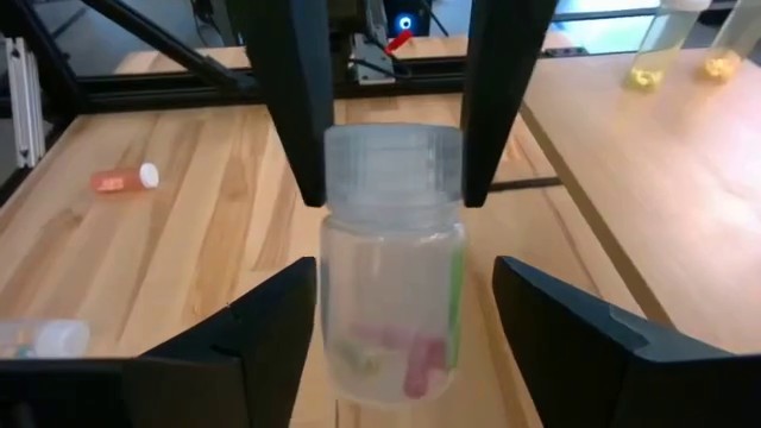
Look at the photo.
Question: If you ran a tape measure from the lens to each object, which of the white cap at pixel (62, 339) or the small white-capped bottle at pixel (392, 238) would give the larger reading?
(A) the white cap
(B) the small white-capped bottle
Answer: A

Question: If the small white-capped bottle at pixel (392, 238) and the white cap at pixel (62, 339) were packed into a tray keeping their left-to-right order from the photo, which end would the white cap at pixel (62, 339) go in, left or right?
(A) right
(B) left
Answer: B

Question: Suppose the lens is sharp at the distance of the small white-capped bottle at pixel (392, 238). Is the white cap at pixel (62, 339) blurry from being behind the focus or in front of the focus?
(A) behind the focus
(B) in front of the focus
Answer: A

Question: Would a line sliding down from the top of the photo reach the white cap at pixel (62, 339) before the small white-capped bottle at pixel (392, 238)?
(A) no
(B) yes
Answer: A

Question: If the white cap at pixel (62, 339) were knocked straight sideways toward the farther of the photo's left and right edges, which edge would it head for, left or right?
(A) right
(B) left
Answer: A

